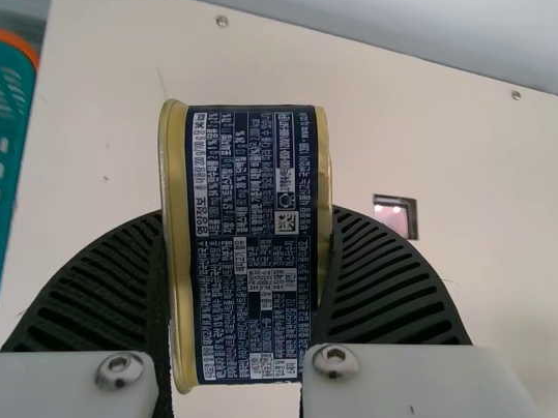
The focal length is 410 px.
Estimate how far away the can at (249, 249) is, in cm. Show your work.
Real size ~ 8.2 cm
Opposite edges: (241, 106), (257, 381)
Size in pixels = sqrt((257 - 241)**2 + (381 - 106)**2) = 275 px
Distance = focal length * real size / size in pixels = 410 * 8.2 / 275 = 12.2 cm
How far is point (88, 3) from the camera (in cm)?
41.7
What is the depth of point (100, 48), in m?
0.412
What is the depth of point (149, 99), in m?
0.418
